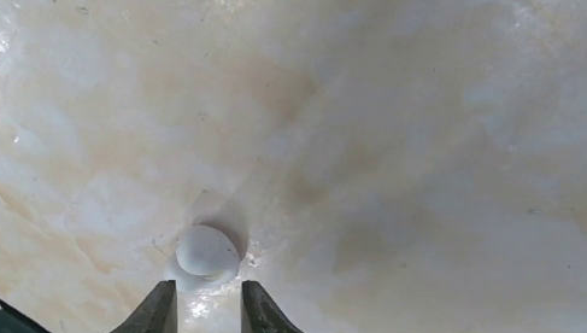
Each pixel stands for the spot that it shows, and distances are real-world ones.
| pixel (156,18) / pixel (351,233) distance | 7.9 centimetres |
| pixel (351,233) depth value | 15.4 centimetres |
| pixel (586,331) camera depth | 15.4 centimetres |
| depth at pixel (216,181) | 15.4 centimetres |
